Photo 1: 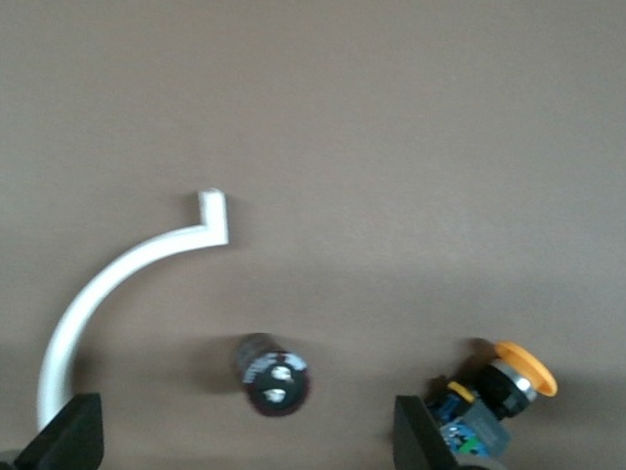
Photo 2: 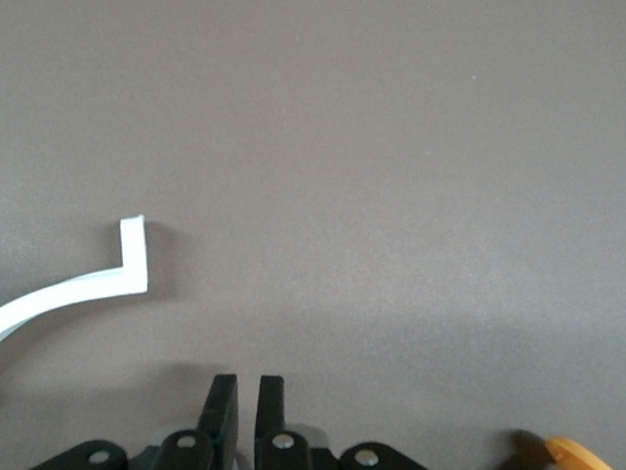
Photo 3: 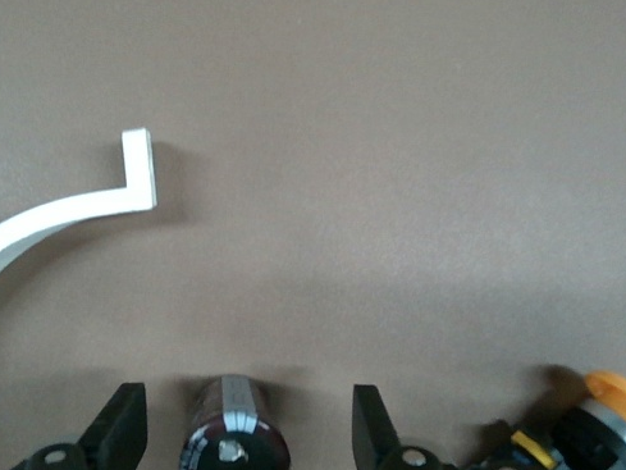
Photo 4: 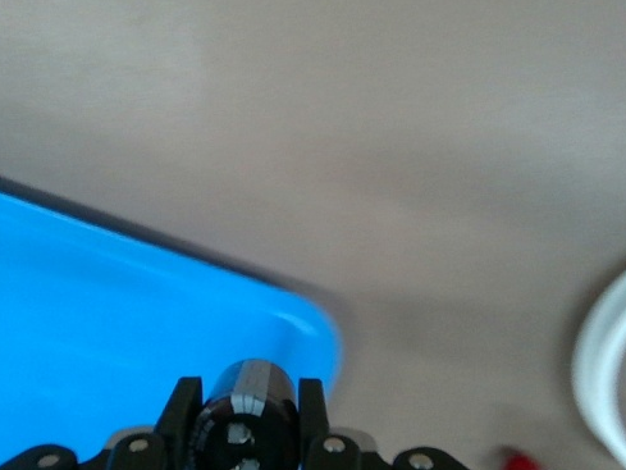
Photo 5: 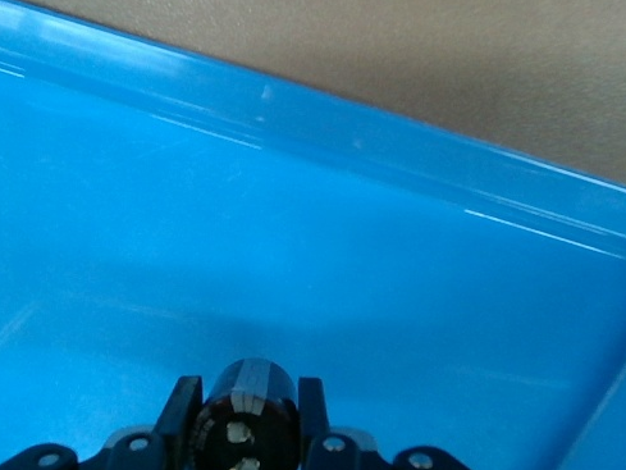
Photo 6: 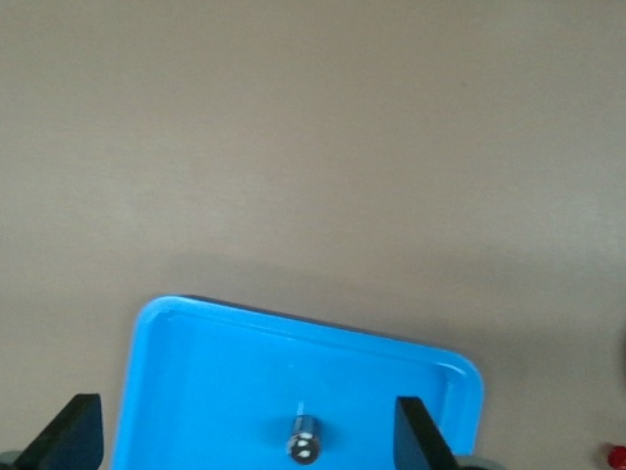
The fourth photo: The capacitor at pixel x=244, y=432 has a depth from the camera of 0.126 m.
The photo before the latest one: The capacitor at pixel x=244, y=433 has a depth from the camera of 0.127 m.
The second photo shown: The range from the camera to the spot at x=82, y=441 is 0.170 m.
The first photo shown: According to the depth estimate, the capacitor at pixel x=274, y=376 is 0.214 m from the camera.
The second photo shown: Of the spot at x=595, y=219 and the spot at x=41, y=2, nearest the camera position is the spot at x=41, y=2.
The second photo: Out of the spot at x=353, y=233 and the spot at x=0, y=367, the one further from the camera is the spot at x=353, y=233.
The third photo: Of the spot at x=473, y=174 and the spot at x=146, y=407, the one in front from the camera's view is the spot at x=146, y=407.
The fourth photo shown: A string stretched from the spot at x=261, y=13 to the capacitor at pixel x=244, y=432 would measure 0.223 m.
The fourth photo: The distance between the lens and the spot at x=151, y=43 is 0.271 m.
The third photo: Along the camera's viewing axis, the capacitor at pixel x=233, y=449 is 0.126 m out.
